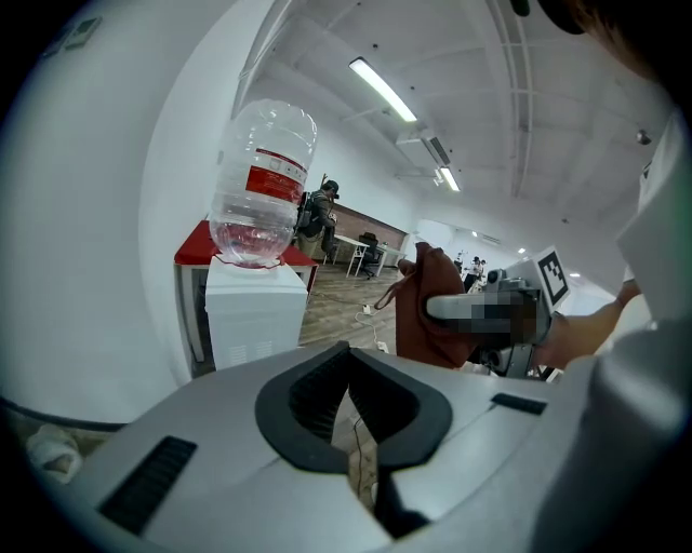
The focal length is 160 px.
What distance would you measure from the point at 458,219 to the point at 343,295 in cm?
423.8

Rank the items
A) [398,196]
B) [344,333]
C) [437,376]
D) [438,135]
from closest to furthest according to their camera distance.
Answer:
[437,376] → [344,333] → [438,135] → [398,196]

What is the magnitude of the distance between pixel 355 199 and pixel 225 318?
3.667 metres

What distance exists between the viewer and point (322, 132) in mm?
2428

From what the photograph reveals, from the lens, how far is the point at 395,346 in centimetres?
165.7

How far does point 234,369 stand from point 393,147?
429.5 centimetres

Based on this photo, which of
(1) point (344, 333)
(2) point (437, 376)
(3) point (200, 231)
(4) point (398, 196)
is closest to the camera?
(2) point (437, 376)

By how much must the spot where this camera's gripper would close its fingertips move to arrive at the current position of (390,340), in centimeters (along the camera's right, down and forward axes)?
(50.1, 72.7, 161.7)

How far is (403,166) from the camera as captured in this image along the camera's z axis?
3790 mm

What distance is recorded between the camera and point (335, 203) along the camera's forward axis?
10.759 ft

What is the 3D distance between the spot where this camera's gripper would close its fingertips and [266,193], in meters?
0.382

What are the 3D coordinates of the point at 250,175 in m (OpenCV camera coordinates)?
(-0.213, -0.216, 0.303)

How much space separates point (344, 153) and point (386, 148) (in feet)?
3.691

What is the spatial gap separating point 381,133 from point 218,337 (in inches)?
155.20

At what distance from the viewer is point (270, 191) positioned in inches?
13.47

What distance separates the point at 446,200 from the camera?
4.341 meters

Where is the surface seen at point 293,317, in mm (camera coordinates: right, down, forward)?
(-156, 135, 465)

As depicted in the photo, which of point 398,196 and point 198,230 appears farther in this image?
point 398,196

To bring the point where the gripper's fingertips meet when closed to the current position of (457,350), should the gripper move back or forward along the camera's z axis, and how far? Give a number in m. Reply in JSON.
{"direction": "forward", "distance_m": 0.037}

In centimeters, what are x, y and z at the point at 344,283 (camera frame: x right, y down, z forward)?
(-2.7, 21.7, 304.6)

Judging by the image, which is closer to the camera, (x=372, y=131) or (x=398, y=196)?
(x=372, y=131)

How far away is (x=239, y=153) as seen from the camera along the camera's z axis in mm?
283

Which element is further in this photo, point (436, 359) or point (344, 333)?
point (344, 333)

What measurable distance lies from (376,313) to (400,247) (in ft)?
12.038

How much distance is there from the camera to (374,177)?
3.546 m

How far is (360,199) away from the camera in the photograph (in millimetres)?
3594

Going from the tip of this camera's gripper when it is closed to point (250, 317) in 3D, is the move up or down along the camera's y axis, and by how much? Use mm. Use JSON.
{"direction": "down", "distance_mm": 63}
